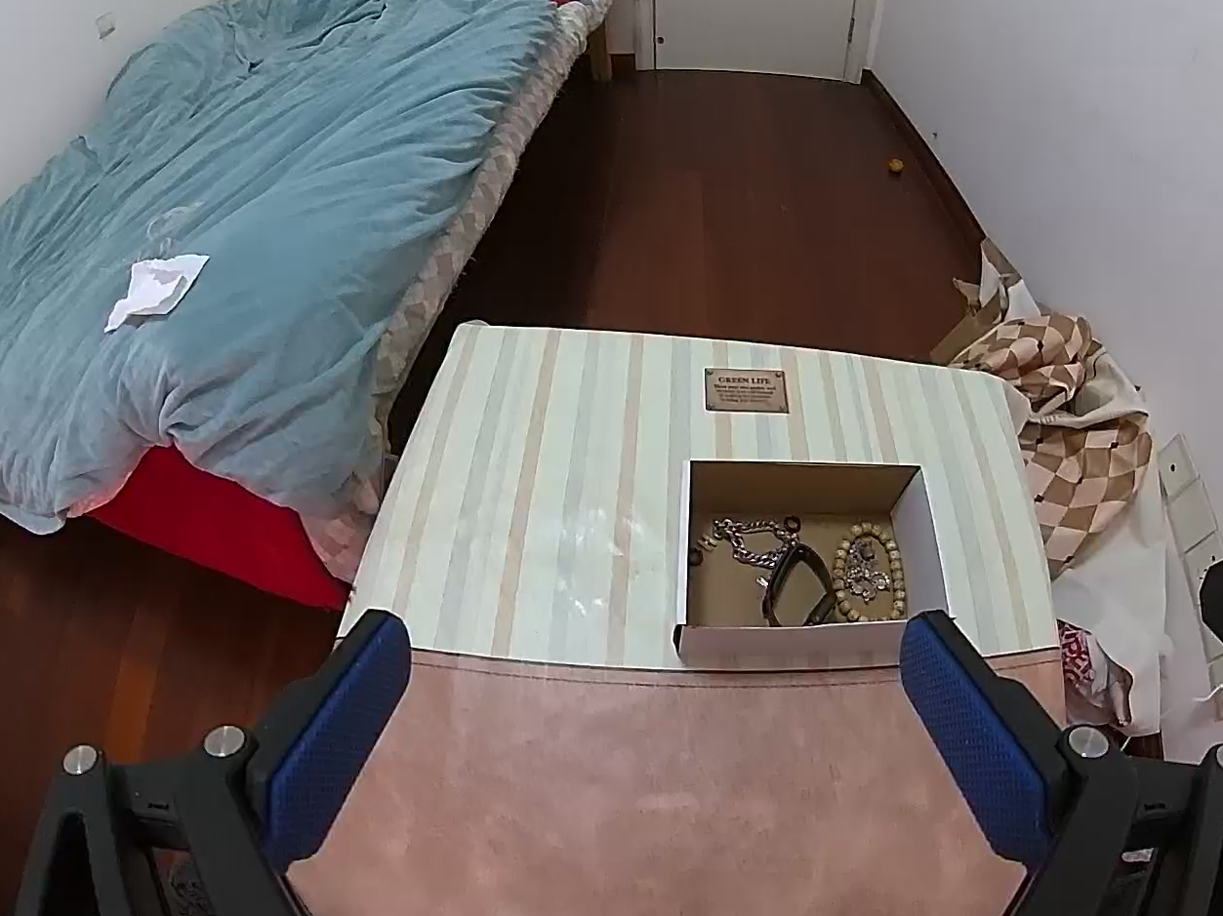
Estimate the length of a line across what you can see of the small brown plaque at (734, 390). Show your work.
Real size ≈ 7.5 cm
Endpoints: (704, 390), (785, 392)
Size in the image = sqrt((785 - 704)^2 + (392 - 390)^2) = 81 px
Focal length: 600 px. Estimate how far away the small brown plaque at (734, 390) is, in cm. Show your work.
Distance from the camera = focal length * real size / size in the image = 600 * 7.5 / 81 = 55.6 cm
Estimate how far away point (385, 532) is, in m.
0.458
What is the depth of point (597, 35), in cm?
191.4
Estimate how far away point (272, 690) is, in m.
0.765
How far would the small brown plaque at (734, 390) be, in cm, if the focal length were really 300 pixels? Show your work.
Distance from the camera = focal length * real size / size in the image = 300 * 7.5 / 81 = 27.8 cm
